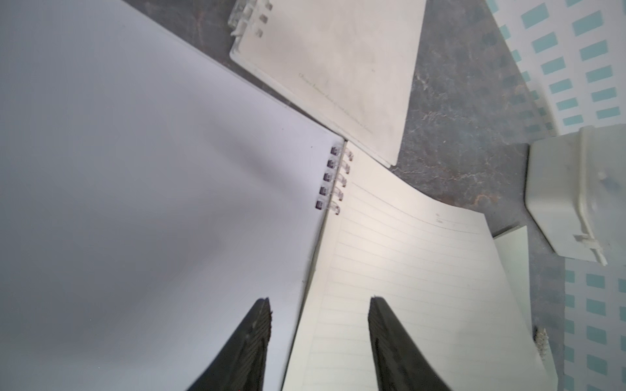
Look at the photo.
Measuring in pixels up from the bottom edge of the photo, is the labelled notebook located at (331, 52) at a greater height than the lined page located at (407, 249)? yes
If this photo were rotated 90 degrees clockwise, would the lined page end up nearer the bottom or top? bottom
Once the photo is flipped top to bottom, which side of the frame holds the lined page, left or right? right
